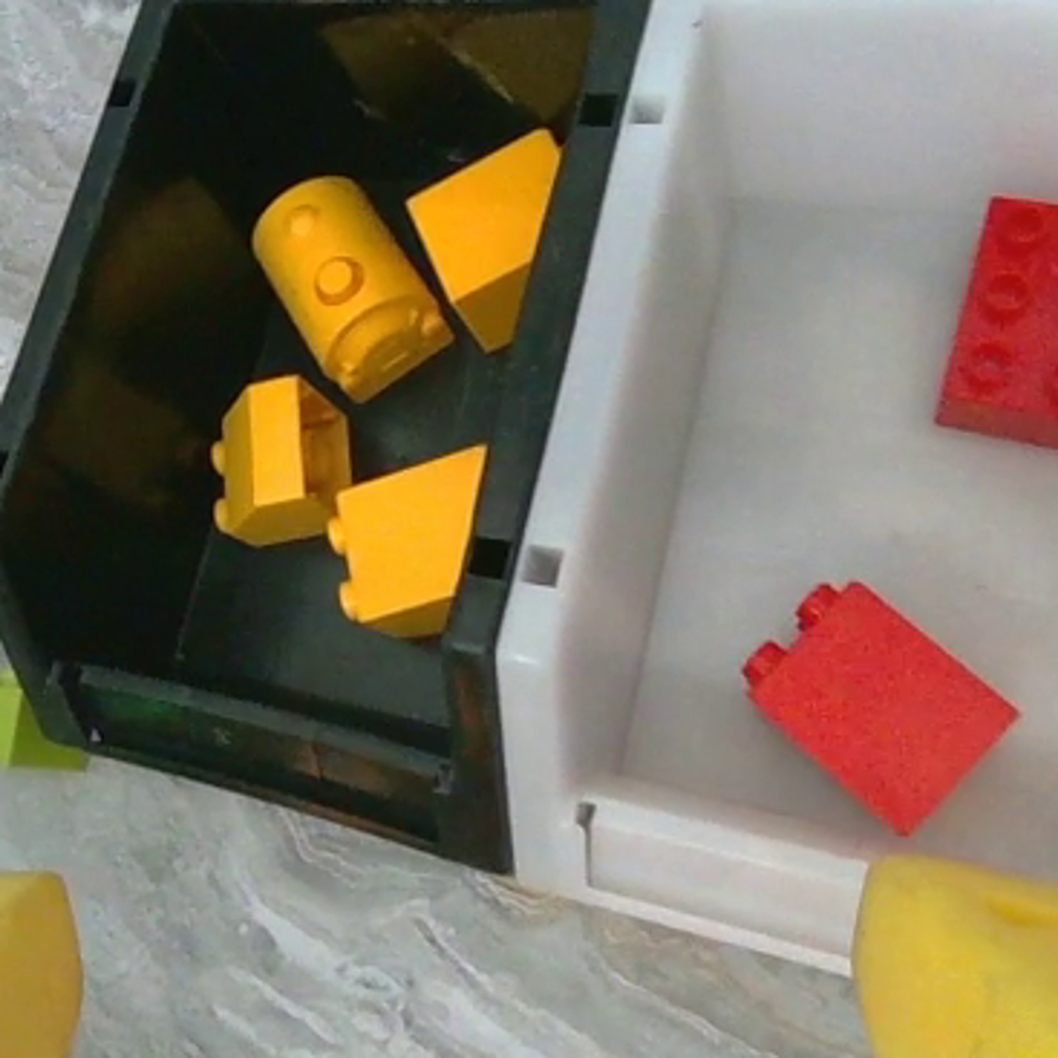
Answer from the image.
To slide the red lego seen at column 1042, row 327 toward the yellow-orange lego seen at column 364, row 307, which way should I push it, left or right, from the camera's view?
Left
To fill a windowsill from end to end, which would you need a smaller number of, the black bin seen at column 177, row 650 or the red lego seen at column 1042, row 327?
The black bin
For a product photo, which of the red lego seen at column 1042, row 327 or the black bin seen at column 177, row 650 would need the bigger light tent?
The black bin
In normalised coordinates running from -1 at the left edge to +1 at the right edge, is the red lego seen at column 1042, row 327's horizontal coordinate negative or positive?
Positive
